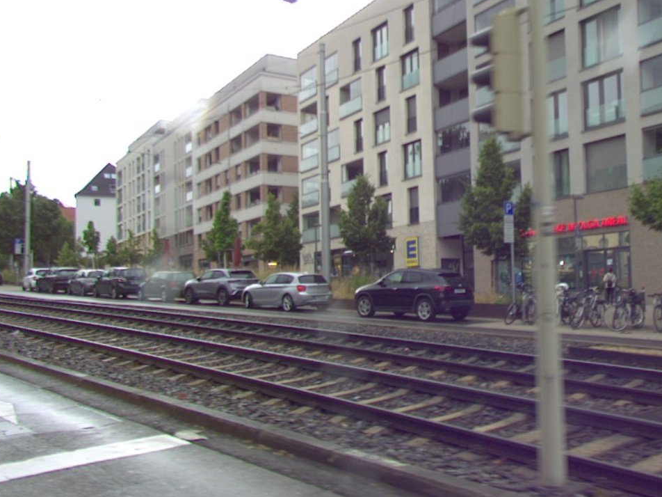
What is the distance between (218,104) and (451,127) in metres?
38.9

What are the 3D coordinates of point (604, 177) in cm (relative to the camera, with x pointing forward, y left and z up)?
(2990, -1234, 313)

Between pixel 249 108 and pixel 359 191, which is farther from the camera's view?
pixel 249 108

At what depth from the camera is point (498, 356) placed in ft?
32.4

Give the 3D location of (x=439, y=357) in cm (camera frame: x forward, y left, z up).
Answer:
(1073, -170, -165)

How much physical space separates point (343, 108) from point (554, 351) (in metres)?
42.4

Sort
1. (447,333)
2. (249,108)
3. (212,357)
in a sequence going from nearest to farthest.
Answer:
(212,357), (447,333), (249,108)

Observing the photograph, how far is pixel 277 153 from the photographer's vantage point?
67503 mm

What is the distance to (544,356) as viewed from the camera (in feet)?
35.3

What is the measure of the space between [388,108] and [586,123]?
1764 cm

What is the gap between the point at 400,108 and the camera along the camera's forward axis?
4477cm

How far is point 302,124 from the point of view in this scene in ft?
190

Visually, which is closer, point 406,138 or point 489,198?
point 489,198

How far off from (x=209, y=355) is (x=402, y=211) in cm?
3362

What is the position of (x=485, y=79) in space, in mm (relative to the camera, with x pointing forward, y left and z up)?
(4644, -1057, 1121)

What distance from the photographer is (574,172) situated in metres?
31.3

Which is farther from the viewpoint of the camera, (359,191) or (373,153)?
(373,153)

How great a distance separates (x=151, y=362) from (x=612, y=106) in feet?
82.1

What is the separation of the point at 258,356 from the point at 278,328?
16.3ft

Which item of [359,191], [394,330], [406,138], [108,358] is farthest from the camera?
[406,138]

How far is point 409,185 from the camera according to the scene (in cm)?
4414

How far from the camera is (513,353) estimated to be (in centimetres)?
1119

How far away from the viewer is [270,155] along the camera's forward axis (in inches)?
2828
